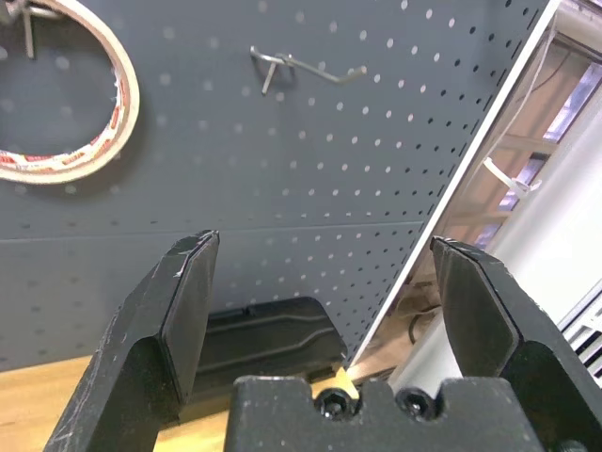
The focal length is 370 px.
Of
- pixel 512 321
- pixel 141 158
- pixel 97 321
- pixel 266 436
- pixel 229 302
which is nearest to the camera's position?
pixel 266 436

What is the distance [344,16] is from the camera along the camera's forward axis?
240mm

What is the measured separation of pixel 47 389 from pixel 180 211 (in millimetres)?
177

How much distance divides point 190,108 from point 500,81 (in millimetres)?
278

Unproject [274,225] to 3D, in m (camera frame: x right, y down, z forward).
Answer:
(-0.018, 0.001, 0.315)

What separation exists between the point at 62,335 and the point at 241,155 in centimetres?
19.4

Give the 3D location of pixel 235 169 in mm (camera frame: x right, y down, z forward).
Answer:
(-43, -39, 267)

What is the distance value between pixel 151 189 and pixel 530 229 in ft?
1.458

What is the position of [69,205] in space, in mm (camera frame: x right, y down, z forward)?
(-140, -11, 229)

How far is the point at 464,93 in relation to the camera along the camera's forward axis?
0.325 metres

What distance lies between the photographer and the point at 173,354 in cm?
8.1

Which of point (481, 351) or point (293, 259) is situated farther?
point (293, 259)

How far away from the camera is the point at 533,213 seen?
0.461m

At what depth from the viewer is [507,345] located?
8.1cm

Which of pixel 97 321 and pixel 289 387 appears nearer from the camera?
pixel 289 387

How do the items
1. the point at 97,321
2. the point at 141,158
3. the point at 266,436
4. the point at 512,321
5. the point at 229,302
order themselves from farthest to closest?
the point at 229,302
the point at 97,321
the point at 141,158
the point at 512,321
the point at 266,436

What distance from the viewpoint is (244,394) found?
6.2 cm

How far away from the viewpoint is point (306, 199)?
314 millimetres

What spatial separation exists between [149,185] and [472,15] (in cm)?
26.8

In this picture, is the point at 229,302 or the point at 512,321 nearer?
the point at 512,321

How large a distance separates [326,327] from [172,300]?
1.040 ft

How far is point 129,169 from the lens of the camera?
23.4cm

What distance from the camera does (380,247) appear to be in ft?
1.308
